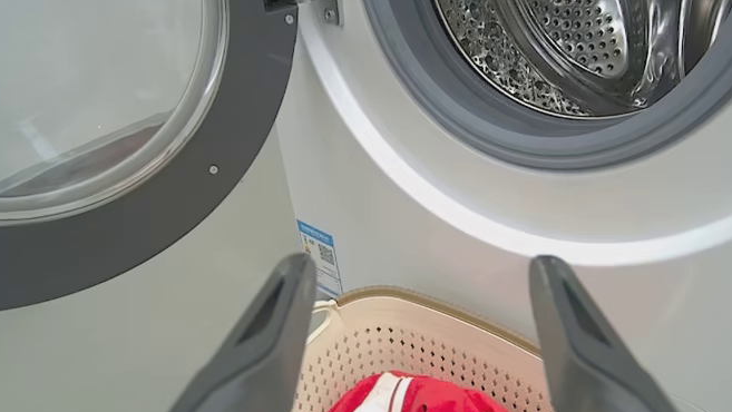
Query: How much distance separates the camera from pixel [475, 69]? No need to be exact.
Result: 52cm
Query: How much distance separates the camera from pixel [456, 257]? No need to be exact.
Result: 51cm
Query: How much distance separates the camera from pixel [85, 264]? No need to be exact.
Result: 42cm
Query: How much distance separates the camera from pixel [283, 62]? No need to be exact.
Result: 48cm
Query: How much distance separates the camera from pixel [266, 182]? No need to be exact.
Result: 105cm
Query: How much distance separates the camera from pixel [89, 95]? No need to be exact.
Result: 39cm
